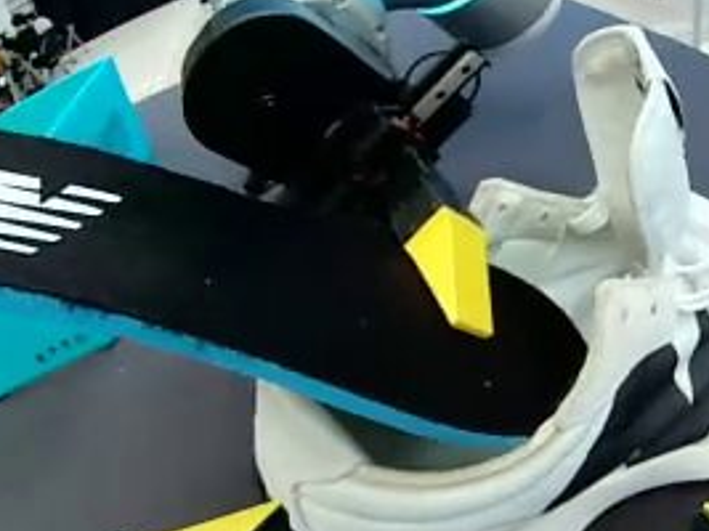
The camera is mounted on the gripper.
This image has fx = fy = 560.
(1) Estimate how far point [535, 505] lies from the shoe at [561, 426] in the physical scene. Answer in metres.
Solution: Estimated: 0.032m.
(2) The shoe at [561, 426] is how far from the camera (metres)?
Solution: The camera is 0.145m from the shoe at [561, 426].
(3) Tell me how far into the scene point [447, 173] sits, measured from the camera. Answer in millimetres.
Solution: The depth is 434mm.
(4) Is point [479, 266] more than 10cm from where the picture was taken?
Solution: Yes
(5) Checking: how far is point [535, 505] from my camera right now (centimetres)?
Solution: The depth is 15.6cm.
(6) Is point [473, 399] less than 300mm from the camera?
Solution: Yes
